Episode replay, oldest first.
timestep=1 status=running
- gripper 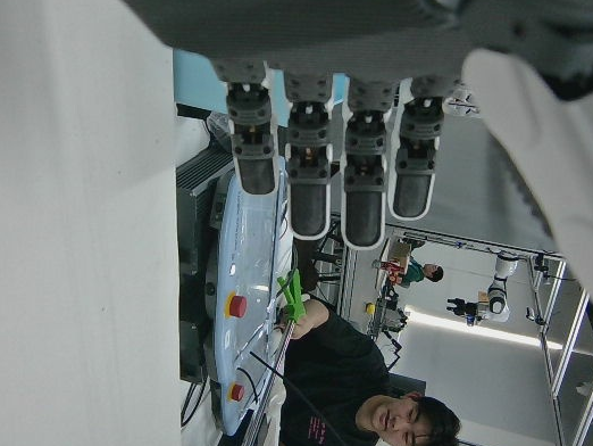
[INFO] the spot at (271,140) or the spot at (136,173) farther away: spot at (136,173)
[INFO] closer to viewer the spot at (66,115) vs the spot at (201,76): spot at (66,115)
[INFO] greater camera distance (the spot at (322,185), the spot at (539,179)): spot at (322,185)
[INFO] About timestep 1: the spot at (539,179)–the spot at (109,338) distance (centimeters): 46.8
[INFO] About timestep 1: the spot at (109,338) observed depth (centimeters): 48.6
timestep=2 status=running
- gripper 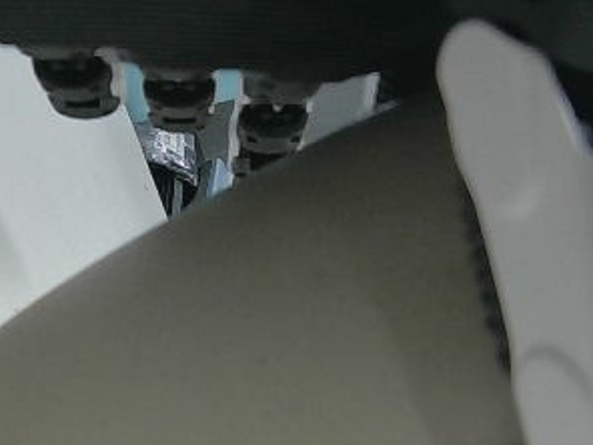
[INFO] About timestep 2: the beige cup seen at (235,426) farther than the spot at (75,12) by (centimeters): 2.1
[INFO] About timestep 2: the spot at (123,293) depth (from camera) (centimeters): 12.0
